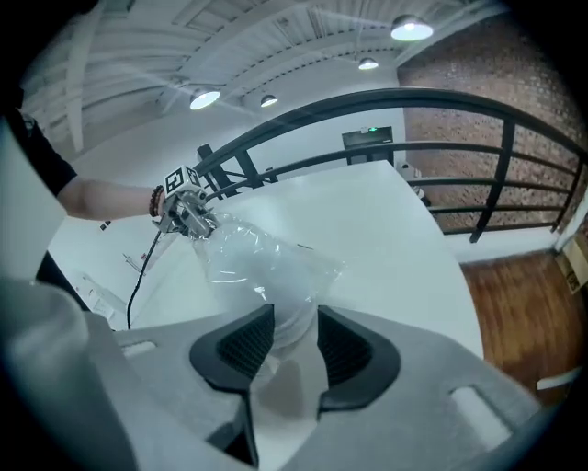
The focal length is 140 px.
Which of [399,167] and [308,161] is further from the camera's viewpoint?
[399,167]

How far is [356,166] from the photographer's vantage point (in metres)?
0.36

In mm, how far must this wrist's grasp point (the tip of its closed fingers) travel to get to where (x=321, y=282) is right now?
63

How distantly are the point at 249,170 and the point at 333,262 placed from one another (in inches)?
29.05

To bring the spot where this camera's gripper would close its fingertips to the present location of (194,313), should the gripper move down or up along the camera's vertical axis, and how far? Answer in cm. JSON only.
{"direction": "down", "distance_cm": 7.5}

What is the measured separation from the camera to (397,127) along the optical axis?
3.83 m

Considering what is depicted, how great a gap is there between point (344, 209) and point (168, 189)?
1.258 ft

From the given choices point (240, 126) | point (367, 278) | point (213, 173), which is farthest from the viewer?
point (240, 126)

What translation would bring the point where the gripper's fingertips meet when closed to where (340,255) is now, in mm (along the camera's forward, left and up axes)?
(69, -67, 28)

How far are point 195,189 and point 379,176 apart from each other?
450mm

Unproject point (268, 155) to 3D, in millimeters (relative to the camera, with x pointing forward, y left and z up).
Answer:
(5373, 1101, 3459)

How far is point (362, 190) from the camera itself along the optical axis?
10.43 inches

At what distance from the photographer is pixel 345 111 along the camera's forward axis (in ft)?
1.33

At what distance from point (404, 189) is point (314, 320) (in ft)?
0.92

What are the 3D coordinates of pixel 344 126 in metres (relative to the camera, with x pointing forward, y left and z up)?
(4.341, -1.929, 4.208)

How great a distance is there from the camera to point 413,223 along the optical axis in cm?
16.4

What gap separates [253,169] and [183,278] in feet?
2.14

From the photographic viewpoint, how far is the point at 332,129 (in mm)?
4490

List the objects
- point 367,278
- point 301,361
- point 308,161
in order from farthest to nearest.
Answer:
1. point 308,161
2. point 367,278
3. point 301,361

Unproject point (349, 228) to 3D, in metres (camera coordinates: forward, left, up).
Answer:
(0.204, -0.084, 0.012)

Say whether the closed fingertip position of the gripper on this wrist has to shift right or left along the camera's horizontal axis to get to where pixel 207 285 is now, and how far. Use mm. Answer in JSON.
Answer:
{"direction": "left", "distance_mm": 151}

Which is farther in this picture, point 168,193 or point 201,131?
point 201,131

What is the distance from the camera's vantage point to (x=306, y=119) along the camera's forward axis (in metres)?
0.46

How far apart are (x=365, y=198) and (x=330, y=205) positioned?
0.07 metres

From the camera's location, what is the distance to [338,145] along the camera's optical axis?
16.133 ft

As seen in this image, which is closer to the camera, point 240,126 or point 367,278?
point 367,278

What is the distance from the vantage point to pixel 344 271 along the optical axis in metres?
0.16
